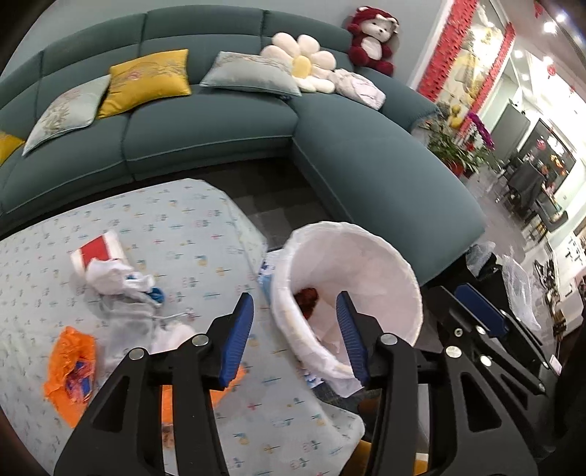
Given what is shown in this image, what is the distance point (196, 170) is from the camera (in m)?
1.048

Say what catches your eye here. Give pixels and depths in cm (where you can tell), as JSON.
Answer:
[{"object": "pale patterned tablecloth", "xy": [165, 220], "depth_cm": 34.2}, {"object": "red-and-white packet", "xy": [97, 251]}, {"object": "crumpled orange wrapper", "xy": [70, 370]}]

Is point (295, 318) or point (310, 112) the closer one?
point (295, 318)

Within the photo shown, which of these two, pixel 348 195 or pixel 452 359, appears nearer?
pixel 452 359

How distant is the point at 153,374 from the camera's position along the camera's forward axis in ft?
0.202

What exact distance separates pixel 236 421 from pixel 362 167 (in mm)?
704

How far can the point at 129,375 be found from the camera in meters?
0.052

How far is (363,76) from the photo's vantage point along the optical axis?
1.266m

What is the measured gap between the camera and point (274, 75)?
786 mm

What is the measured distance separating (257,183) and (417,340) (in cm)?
105.4

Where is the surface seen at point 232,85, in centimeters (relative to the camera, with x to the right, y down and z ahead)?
(-25.4, -63.7, 76.3)

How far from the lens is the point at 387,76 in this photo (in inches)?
48.59

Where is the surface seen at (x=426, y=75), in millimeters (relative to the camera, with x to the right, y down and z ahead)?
(1018, -1245, 1167)

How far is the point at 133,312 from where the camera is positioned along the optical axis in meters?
0.221

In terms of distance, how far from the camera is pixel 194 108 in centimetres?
68.7

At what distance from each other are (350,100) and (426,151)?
53.4 cm

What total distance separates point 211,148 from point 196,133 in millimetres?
88
